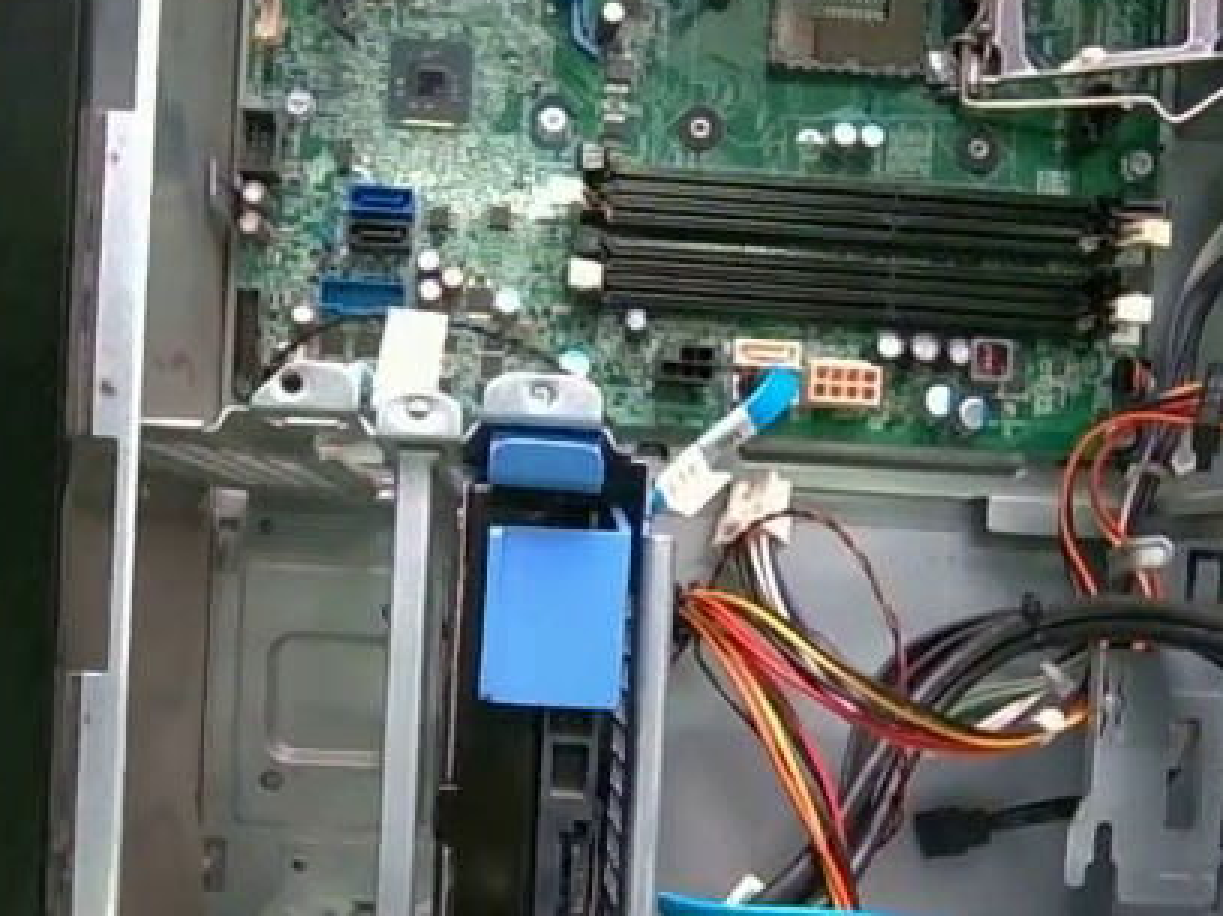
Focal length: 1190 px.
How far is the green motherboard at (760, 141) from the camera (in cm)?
31.8
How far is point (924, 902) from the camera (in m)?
0.340
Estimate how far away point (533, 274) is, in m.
0.314
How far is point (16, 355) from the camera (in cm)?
15.6
